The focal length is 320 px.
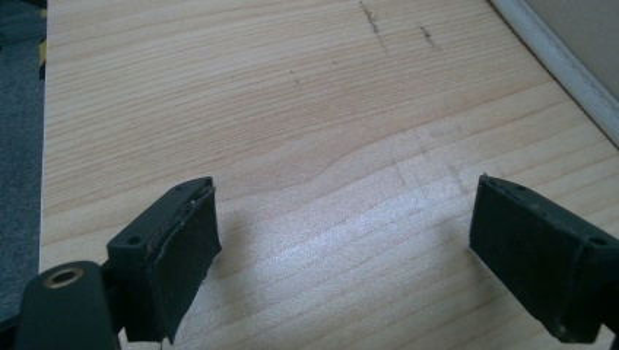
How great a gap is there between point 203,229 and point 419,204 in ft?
0.240

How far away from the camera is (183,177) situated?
12.1 cm

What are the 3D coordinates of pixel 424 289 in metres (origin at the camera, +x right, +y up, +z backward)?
(0.036, -0.036, -0.101)

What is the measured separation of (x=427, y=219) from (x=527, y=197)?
39 millimetres

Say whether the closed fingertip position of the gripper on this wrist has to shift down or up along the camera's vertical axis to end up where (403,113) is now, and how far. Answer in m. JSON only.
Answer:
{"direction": "up", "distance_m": 0.033}

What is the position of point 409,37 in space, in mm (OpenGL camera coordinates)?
(46, 64, -146)

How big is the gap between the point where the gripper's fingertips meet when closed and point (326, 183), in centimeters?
0.7

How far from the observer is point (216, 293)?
10.3 centimetres

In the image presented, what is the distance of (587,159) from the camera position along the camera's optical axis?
0.117 metres

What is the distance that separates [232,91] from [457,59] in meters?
0.100

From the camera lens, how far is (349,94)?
0.134 metres

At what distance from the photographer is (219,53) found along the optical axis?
0.482 feet

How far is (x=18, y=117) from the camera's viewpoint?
0.900 metres

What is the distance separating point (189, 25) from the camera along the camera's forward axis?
0.155m

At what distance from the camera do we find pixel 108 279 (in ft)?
0.204

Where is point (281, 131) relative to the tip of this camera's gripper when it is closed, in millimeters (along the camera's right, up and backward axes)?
(-21, 25, -14)

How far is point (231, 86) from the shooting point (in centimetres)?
13.8

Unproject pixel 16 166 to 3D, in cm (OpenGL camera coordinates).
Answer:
(-77.7, 2.2, -83.3)

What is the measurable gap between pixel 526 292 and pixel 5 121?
124.7 centimetres

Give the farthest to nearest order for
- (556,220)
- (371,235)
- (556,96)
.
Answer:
(556,96) > (371,235) > (556,220)

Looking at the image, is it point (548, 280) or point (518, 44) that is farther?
point (518, 44)

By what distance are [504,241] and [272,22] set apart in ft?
0.446

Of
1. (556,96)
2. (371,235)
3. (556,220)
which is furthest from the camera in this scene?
(556,96)

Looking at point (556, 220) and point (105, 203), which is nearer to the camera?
point (556, 220)

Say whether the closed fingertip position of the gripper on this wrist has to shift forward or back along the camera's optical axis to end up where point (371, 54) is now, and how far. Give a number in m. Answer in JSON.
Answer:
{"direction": "forward", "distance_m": 0.029}

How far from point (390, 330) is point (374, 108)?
0.270ft

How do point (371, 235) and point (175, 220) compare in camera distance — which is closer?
point (175, 220)
